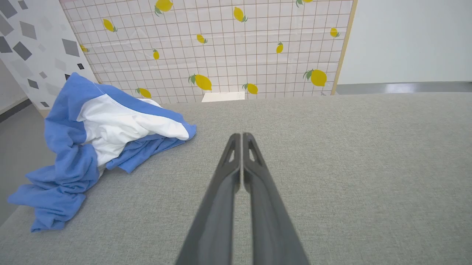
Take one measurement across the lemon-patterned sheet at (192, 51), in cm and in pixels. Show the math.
Physical size ≈ 123.0 cm
Edge pixels: (83, 51), (340, 51)
Apparent size = 340 - 83 = 257 px
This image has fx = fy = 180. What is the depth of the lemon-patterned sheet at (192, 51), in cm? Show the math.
Distance from the camera = focal length × physical size / apparent size = 180 × 123.0 / 257 = 86.1 cm
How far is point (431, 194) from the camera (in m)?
0.209
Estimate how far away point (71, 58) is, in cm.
87.8
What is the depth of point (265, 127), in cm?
33.8
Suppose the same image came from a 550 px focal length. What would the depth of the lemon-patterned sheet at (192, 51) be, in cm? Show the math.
Distance from the camera = focal length × physical size / apparent size = 550 × 123.0 / 257 = 263.2 cm
